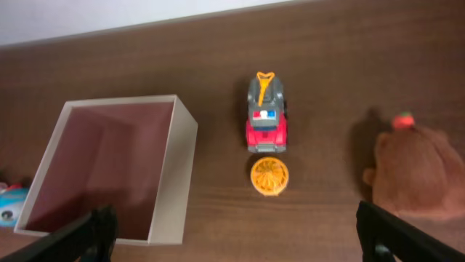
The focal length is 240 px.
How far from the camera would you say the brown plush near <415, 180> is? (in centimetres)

24.2

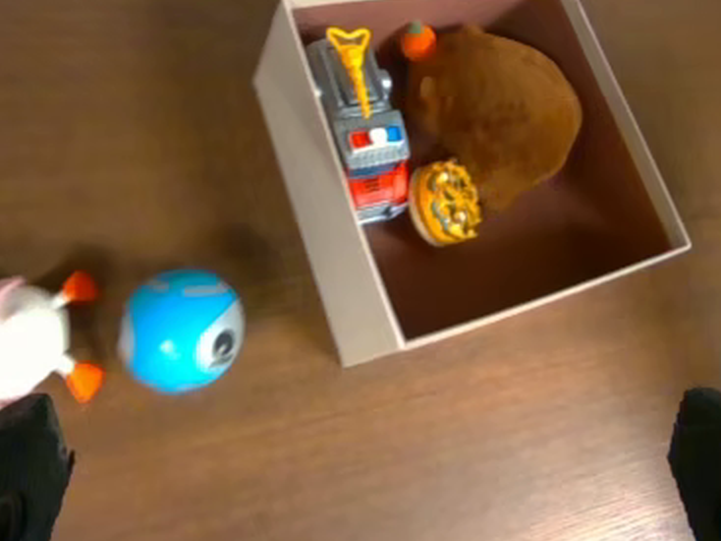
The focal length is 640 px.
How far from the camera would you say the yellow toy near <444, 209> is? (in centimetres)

38.0

